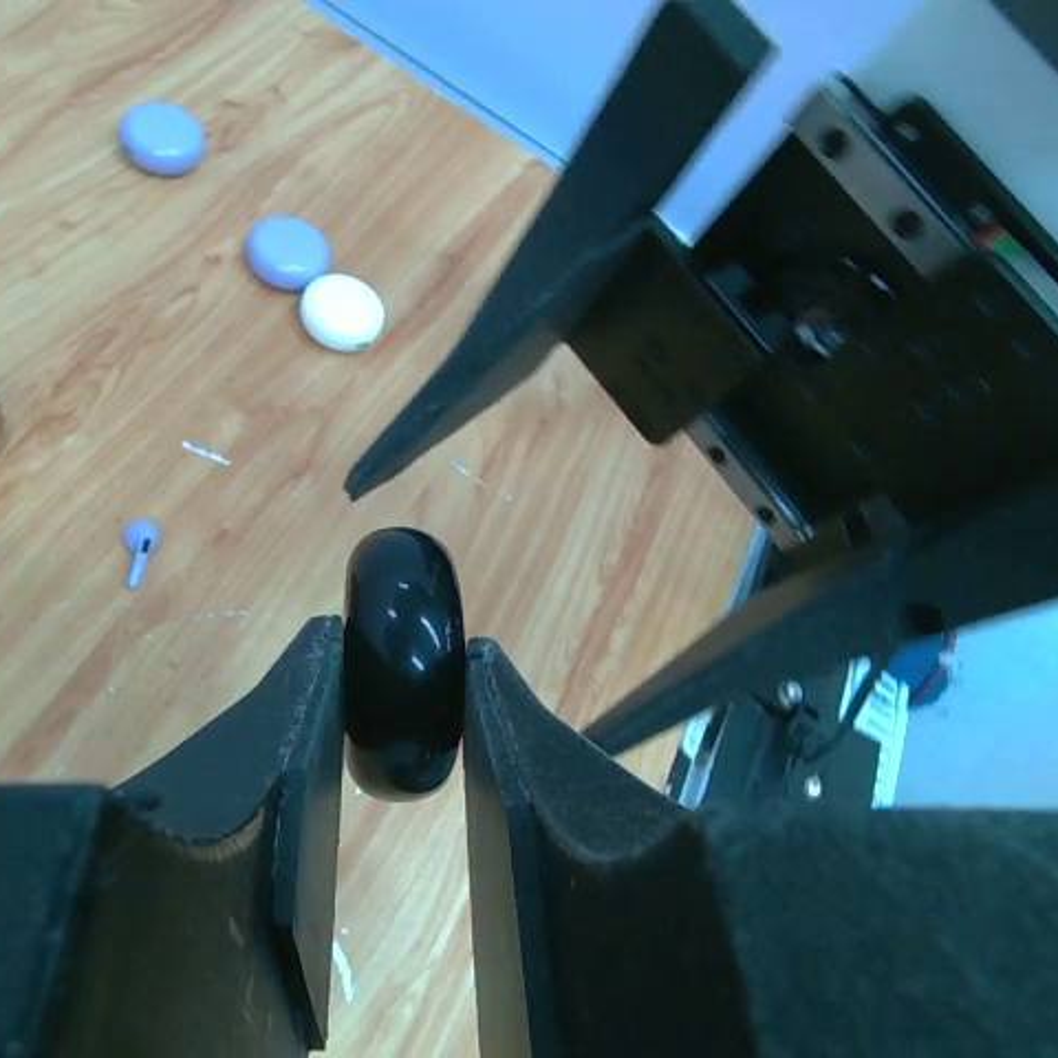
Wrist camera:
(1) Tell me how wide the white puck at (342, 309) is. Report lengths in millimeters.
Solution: 49 mm
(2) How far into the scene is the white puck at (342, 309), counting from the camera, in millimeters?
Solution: 496 mm
